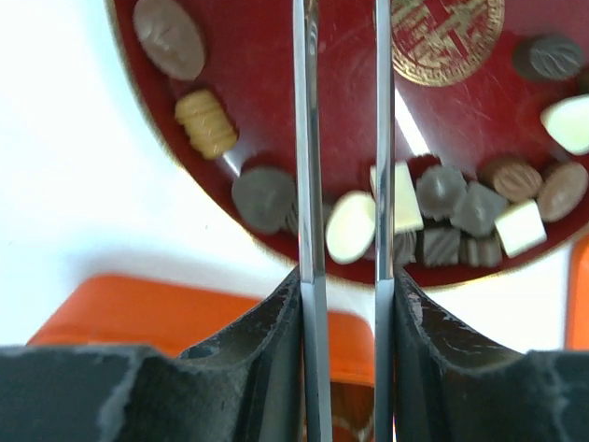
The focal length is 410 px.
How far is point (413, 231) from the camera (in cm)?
23.3
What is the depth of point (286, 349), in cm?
7.6
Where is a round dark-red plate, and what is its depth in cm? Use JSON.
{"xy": [468, 112], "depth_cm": 22.6}
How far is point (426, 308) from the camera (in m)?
0.098
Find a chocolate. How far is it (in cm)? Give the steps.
Pixel: (168, 33)
Endpoints: (146, 51), (192, 20)
Apparent size = √((192 - 146)² + (51 - 20)²) = 55 px
True size ≈ 2.5 cm
Distance from the camera = focal length · true size / apparent size = 410 · 2.5 / 55 = 18.6 cm
